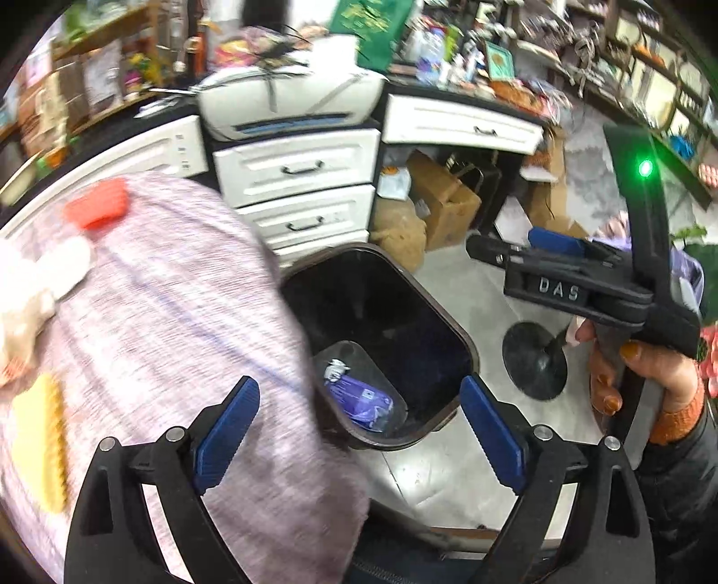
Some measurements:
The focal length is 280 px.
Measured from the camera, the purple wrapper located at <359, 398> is 56.3 cm away.
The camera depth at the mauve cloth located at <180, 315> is 15.7 cm.
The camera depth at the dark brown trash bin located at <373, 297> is 50.7 cm.
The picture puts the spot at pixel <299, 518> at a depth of 10.0 cm.
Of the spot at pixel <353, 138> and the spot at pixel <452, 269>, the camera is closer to the spot at pixel <353, 138>.
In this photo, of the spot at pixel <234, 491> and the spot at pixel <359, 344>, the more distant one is the spot at pixel <359, 344>.
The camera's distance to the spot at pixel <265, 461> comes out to 11.5 cm.
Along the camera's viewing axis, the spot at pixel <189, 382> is 13.3 cm out.
